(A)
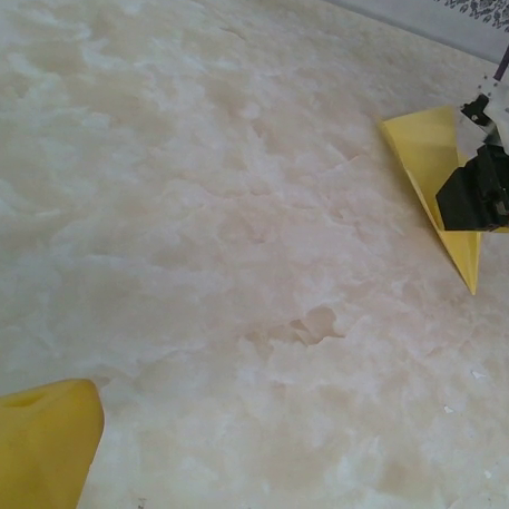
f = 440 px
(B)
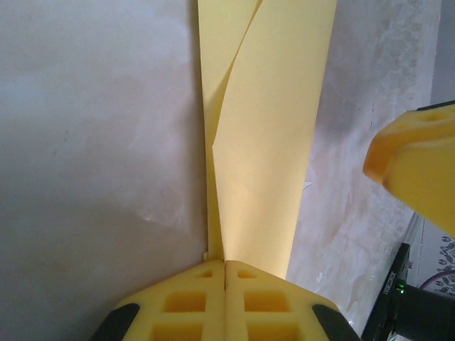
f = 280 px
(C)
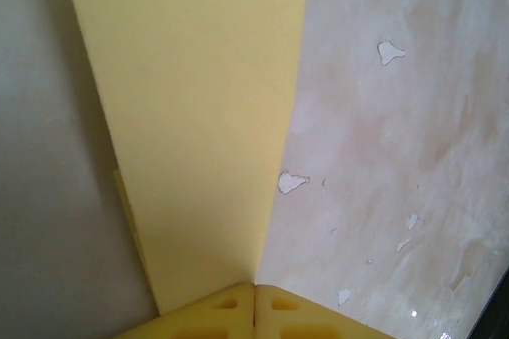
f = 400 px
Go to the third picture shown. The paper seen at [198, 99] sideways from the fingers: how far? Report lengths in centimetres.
left by 1.0 cm
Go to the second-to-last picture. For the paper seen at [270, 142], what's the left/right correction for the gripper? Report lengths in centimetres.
right by 1.7 cm
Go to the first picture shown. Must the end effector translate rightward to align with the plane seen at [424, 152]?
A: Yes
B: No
A: Yes
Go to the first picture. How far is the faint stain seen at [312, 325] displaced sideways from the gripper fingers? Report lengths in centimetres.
left by 0.5 cm
